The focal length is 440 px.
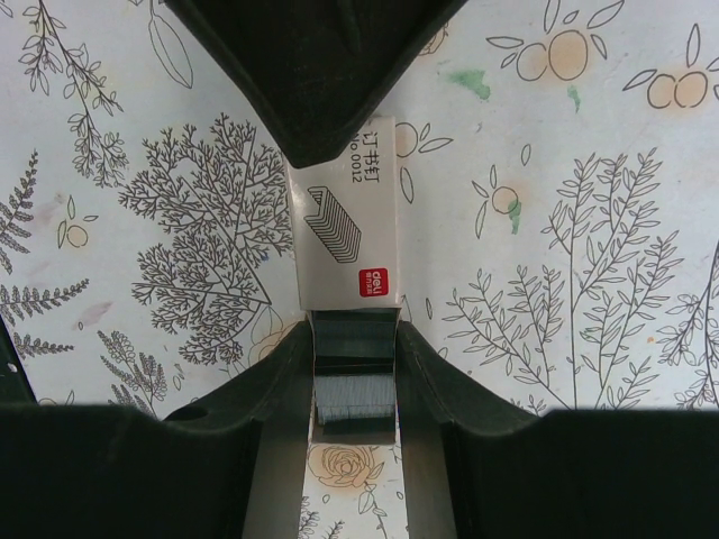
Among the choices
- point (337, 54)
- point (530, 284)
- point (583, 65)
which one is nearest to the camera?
point (337, 54)

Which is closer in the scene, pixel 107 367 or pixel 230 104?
pixel 230 104

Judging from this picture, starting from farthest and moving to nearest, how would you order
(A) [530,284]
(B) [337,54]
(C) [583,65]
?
(A) [530,284] > (C) [583,65] > (B) [337,54]

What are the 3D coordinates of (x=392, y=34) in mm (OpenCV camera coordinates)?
(6, -45, 82)

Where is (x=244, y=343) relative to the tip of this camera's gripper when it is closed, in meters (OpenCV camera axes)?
(-0.040, 0.005, 0.007)

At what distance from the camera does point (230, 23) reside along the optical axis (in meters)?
0.07

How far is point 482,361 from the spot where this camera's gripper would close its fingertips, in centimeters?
4.6

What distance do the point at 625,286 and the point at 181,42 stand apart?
0.513ft

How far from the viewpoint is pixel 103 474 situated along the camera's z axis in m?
0.03

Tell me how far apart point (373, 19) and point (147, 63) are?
0.08 m

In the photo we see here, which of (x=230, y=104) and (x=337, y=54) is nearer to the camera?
(x=337, y=54)

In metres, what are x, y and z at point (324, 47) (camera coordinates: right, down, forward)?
(-0.007, -0.043, 0.082)

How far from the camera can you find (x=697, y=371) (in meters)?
0.15

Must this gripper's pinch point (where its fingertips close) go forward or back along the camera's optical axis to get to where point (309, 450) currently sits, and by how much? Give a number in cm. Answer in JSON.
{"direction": "forward", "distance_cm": 2.1}

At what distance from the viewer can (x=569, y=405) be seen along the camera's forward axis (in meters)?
0.16

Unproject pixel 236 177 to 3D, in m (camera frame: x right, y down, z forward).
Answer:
(-0.039, -0.030, 0.138)

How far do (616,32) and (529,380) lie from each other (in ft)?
0.36

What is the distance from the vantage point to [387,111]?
129 millimetres

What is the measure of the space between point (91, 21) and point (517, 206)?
0.14m

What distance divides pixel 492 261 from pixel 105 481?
12.9cm

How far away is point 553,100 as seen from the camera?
126mm

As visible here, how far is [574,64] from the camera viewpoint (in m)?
0.12

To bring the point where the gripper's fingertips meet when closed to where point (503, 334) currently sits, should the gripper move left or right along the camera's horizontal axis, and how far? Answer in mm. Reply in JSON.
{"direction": "right", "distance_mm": 51}

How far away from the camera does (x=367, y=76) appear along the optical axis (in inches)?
3.53

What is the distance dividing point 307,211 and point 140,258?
65mm

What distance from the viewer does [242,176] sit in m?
0.14

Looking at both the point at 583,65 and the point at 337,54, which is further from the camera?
the point at 583,65
